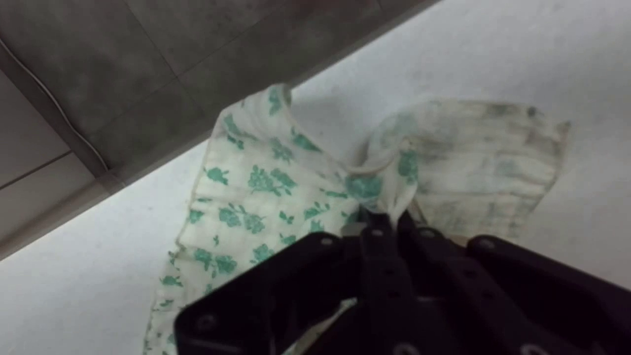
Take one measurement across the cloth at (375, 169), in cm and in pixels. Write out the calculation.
Actual span ≈ 19.0 cm
Endpoints: (180, 234), (541, 114)
Span in the image = √((541 − 180)² + (234 − 114)²) = 380 px
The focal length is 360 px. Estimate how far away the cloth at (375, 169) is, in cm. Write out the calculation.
Depth = focal length × actual span ÷ span in the image = 360 × 19.0 ÷ 380 = 18.0 cm
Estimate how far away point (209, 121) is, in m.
1.171
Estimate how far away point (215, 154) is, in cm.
18.0
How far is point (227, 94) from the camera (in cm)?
112.3
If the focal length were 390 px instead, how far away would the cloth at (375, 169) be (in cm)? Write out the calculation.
Depth = focal length × actual span ÷ span in the image = 390 × 19.0 ÷ 380 = 19.5 cm
